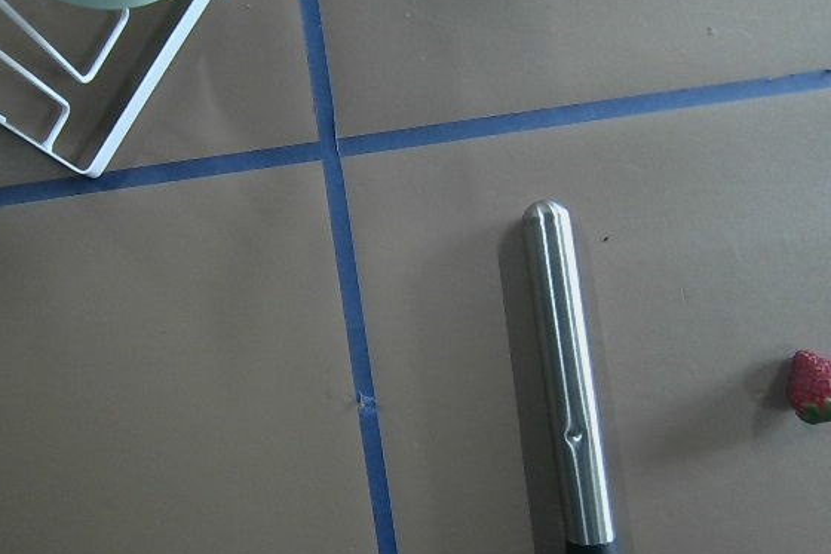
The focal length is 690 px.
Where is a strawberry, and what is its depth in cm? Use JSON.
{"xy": [809, 379], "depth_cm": 34.5}
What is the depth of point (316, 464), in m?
0.361
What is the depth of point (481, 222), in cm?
36.0
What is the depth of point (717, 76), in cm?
36.0
